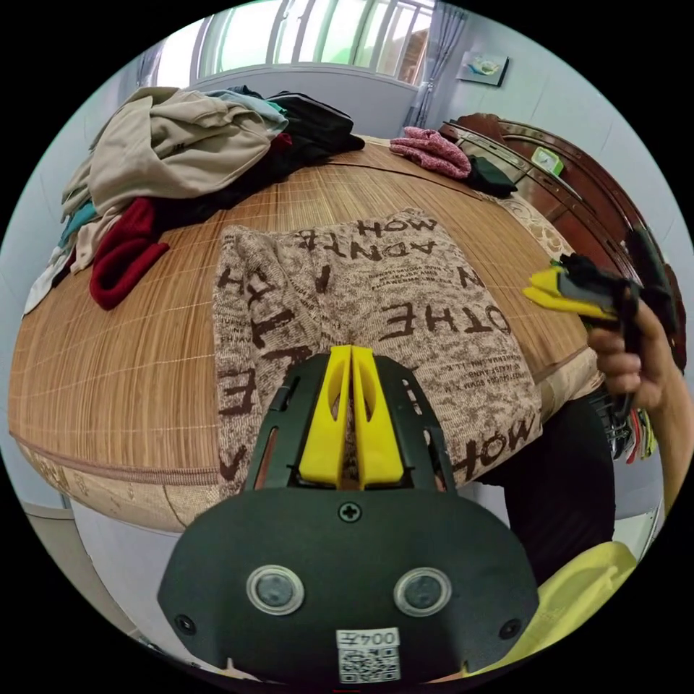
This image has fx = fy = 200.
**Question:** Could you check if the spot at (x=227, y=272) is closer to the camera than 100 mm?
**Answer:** No

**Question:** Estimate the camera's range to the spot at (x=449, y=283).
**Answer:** Its depth is about 283 mm.

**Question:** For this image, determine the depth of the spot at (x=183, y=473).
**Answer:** Around 169 mm.

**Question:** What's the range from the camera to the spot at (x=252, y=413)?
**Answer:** Depth: 181 mm.

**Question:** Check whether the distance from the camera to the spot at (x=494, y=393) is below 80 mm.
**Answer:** No

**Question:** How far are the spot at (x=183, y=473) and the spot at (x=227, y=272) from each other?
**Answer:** Roughly 265 mm.

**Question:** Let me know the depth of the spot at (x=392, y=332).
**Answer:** Approximately 239 mm.

